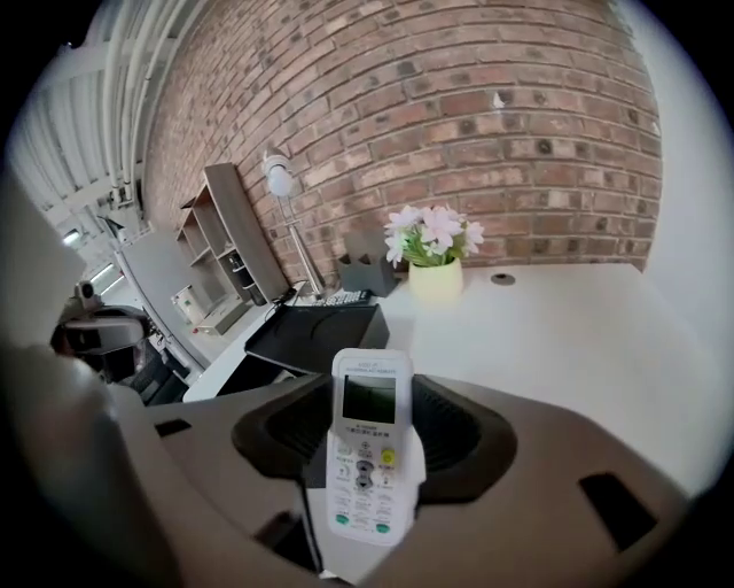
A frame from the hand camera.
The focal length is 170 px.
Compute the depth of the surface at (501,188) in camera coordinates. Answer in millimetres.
The surface at (501,188) sits 304 millimetres from the camera.
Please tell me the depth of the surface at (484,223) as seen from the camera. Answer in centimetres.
In this image, the depth of the surface at (484,223) is roughly 36.4 centimetres.
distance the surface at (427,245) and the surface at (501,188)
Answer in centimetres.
Measured in 3D, the distance from the surface at (427,245) to the surface at (501,188) is 24.8 centimetres.
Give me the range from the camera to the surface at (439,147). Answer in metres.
Measured from the camera, the surface at (439,147) is 0.306 metres away.
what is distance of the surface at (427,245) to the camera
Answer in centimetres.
The z-distance from the camera to the surface at (427,245) is 29.9 centimetres.
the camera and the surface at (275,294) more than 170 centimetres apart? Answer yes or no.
no
